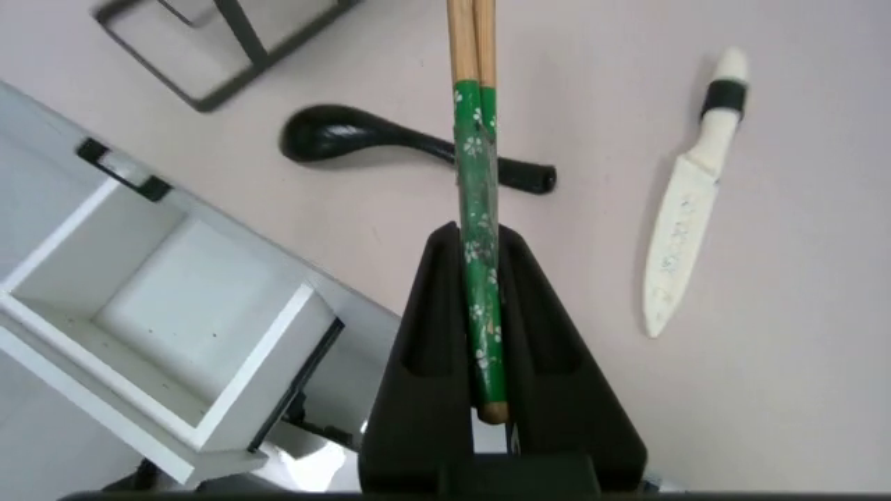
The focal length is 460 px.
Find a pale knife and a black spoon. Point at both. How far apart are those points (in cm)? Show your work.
Pale knife: pixel (691, 192), depth ≈ 26.3 cm
Black spoon: pixel (329, 130), depth ≈ 25.8 cm
Offset in the image plane ≈ 21.2 cm
Depth offset = 26.3 − 25.8 = 0.5 cm
Straight-line distance = √(offset in the image plane² + depth offset²) = √(21.2² + 0.5²) = 21.2 cm
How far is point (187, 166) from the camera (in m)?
0.273
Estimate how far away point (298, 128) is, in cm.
26.2
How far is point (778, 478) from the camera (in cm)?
21.5
